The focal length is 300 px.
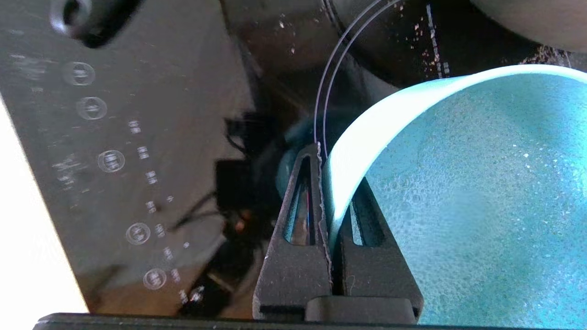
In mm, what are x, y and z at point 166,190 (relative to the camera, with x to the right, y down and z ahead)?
(-77, 13, 179)

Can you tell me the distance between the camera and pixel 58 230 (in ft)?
0.527

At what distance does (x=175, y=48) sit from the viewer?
0.172 m

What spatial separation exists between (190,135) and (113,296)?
103 mm

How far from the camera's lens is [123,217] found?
16.8 cm

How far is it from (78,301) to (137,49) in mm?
147

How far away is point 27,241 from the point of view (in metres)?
0.159

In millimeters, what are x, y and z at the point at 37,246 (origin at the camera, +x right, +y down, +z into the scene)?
(-140, 43, 161)

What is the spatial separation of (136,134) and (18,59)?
0.210 ft

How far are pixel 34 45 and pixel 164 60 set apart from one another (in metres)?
0.061

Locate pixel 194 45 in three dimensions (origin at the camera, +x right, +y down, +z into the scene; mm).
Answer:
(-60, -75, 180)

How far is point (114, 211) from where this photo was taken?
16.6 cm

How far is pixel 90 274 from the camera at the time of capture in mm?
165

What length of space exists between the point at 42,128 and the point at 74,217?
0.163 ft

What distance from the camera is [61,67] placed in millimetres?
154

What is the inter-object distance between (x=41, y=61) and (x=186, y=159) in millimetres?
87

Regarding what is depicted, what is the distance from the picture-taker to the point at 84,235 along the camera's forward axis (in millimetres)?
163

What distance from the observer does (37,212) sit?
158 millimetres
